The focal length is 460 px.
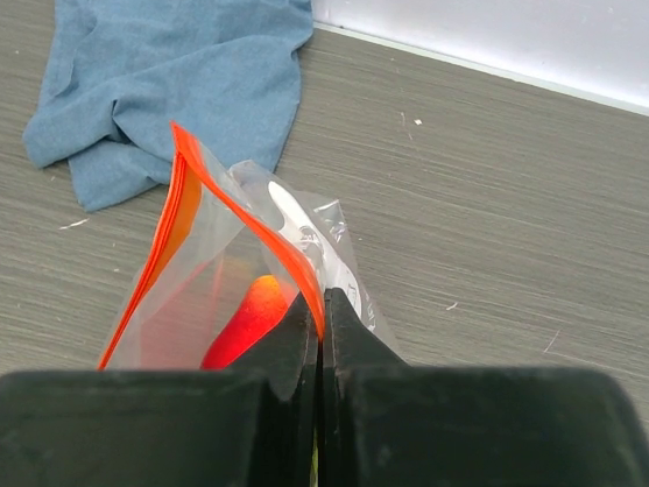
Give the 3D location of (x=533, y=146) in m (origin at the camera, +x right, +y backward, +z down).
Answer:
(0.229, -0.498, -0.107)

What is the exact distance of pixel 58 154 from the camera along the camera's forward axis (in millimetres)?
409

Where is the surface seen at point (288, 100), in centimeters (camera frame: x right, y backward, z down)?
(-3.8, -47.7, -14.9)

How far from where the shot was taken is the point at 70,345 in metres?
0.357

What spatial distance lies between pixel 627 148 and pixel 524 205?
0.164 m

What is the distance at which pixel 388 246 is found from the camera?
42.4 centimetres

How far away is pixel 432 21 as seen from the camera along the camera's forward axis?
0.543m

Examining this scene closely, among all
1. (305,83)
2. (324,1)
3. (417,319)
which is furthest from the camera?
(324,1)

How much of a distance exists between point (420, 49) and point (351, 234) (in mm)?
280

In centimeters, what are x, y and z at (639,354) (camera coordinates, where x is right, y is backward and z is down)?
(27.9, -40.0, 9.9)

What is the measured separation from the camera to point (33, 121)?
16.18 inches

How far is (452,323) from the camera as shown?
1.302 ft

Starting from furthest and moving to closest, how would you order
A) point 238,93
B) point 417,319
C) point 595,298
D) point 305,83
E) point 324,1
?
point 324,1 > point 305,83 > point 238,93 > point 595,298 > point 417,319

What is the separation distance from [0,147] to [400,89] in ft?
1.346

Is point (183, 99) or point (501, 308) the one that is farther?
point (183, 99)

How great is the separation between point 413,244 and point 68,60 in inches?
15.78

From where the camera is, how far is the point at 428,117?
50.2cm

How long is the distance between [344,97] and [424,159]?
0.372 ft

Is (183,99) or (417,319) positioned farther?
(183,99)

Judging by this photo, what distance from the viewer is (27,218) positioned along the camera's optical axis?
401 millimetres

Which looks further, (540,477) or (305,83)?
(305,83)

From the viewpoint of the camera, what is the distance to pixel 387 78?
1.712ft
